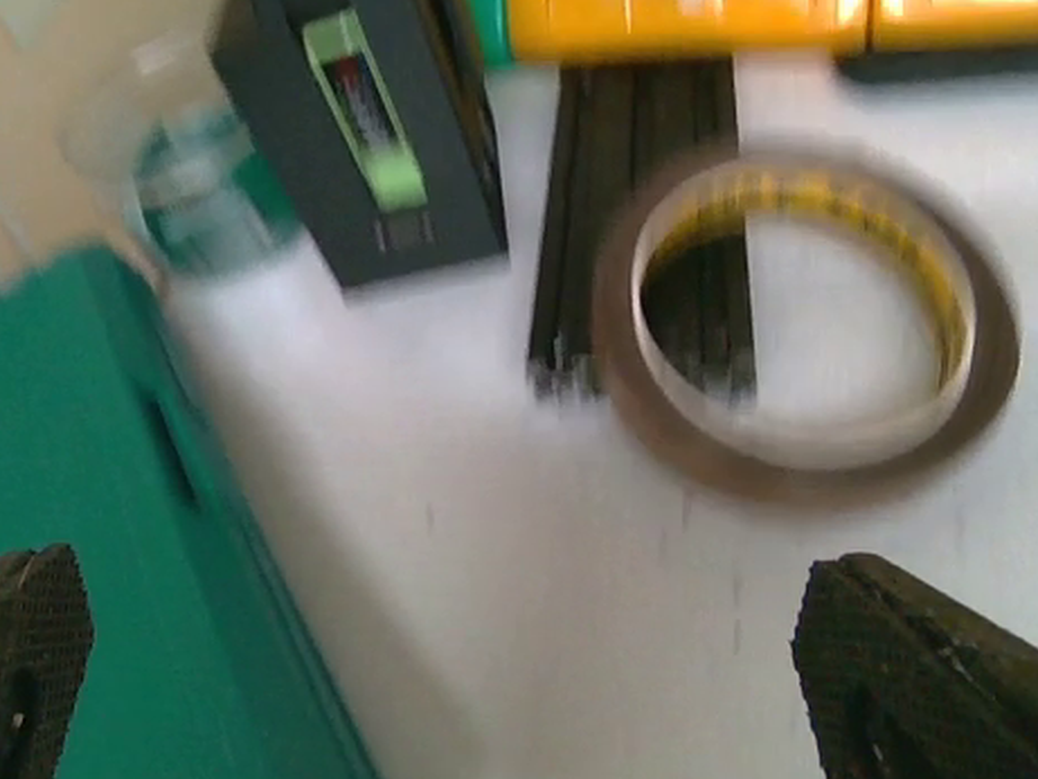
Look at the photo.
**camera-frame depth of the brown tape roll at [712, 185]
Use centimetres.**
From the lens, the brown tape roll at [712, 185] is about 23.4 cm away.

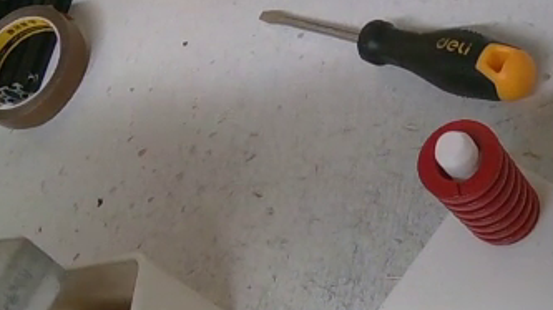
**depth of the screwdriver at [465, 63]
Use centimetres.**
From the lens, the screwdriver at [465, 63] is about 28.9 cm away.

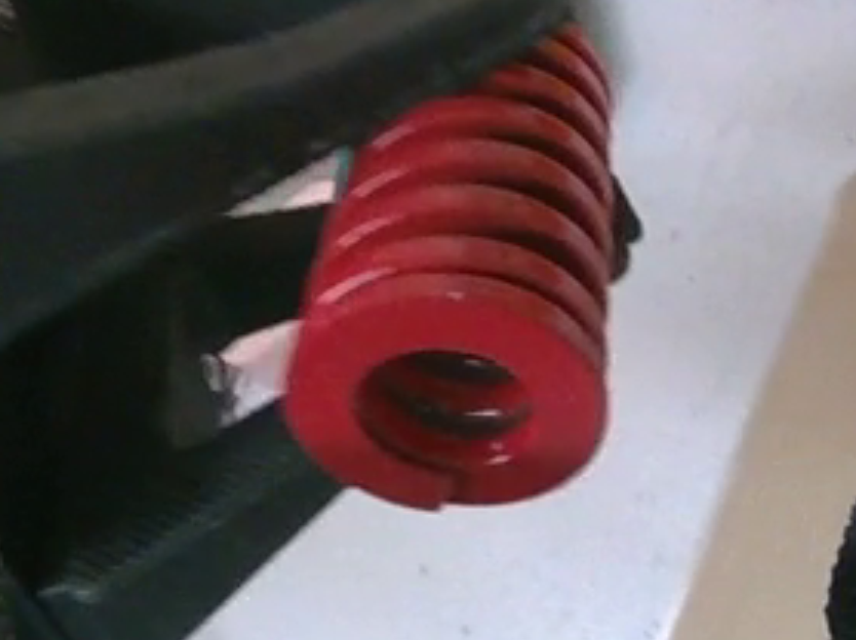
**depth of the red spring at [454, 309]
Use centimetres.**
From the lens, the red spring at [454, 309] is about 10.8 cm away.

